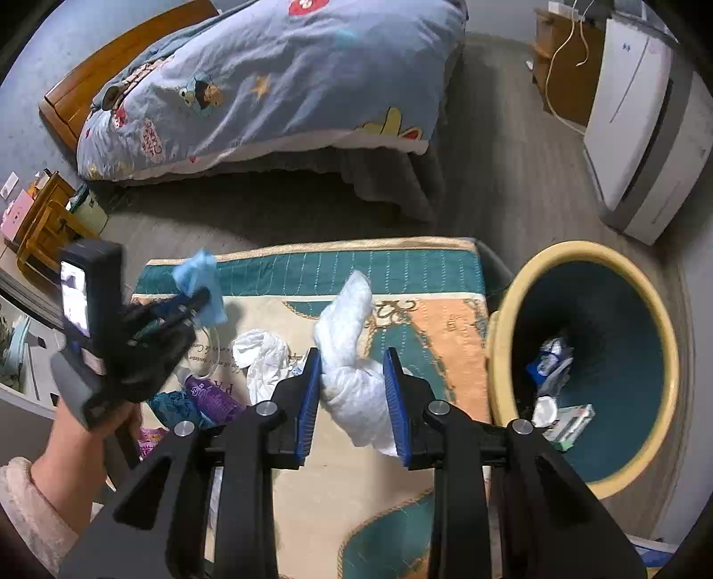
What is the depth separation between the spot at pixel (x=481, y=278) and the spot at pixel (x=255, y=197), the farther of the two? 19 in.
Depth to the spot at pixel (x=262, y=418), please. 3 in.
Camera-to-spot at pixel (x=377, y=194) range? 18 in.
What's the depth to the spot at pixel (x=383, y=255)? 11 in.
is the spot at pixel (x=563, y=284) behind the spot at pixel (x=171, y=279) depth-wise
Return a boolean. False
